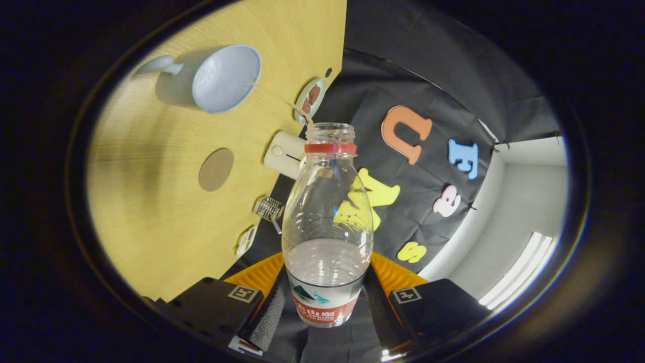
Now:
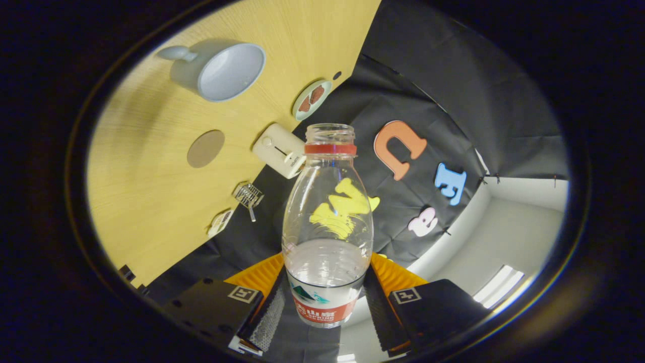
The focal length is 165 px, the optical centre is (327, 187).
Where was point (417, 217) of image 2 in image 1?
[440, 197]
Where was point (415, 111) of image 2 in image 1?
[413, 93]
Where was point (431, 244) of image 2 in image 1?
[459, 223]
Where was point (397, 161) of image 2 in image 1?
[408, 145]
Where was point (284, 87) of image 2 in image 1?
[281, 92]
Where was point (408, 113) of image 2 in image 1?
[407, 97]
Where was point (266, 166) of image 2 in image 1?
[280, 176]
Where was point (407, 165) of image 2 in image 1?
[418, 147]
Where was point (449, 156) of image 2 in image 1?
[457, 130]
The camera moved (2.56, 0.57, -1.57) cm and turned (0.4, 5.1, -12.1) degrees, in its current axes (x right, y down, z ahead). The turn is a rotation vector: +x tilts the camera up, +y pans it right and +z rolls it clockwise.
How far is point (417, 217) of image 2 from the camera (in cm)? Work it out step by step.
Match in image 1: (440, 197)
Lens distortion: too large to triangulate
Estimated depth ≈ 101.9 cm
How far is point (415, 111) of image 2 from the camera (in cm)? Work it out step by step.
Match in image 1: (413, 93)
Lens distortion: too large to triangulate
Estimated depth ≈ 77.8 cm
